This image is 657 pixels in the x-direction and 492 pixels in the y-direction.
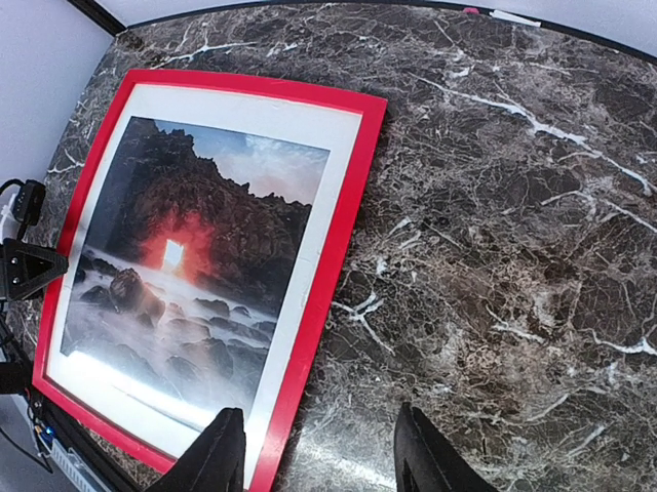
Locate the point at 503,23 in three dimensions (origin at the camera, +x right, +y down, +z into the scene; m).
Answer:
(0.215, -0.261, 0.314)

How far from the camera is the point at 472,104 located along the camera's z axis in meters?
0.31

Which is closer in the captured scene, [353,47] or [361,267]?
[361,267]

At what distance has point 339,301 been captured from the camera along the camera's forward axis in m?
0.32

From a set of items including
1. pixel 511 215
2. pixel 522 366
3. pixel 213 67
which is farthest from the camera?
pixel 213 67

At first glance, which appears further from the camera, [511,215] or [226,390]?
[226,390]

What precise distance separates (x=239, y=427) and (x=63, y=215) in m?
0.62

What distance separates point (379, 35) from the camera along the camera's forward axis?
1.192 feet

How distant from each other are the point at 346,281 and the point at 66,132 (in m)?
0.67

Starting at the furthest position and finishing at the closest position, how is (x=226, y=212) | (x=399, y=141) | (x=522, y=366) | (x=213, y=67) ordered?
(x=213, y=67), (x=226, y=212), (x=399, y=141), (x=522, y=366)

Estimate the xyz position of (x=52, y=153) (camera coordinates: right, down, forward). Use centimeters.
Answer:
(-60.3, -21.2, 61.9)

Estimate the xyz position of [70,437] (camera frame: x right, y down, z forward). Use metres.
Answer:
(-0.402, 0.308, 0.412)

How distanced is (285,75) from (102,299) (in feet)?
1.16

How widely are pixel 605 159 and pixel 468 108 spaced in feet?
0.49

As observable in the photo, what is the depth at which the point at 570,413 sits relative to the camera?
0.23 m

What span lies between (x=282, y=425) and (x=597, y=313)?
11.90 inches

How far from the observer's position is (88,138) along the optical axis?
1.750 ft

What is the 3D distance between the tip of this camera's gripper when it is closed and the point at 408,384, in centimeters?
21.3

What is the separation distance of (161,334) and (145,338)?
2.4cm

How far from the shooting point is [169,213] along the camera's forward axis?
1.203 ft

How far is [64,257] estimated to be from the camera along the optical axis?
1.014 feet

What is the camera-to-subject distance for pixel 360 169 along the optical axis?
0.33 meters

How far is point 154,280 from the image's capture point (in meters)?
0.35

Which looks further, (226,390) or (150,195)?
(150,195)

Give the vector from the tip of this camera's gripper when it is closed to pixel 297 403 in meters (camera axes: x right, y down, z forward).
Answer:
(-0.020, 0.091, 0.205)

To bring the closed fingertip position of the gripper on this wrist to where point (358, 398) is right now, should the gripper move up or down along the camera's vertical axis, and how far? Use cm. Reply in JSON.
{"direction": "down", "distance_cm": 8.3}

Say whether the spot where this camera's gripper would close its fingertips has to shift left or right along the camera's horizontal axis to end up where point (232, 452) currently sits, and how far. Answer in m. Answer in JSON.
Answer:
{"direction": "left", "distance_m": 0.023}
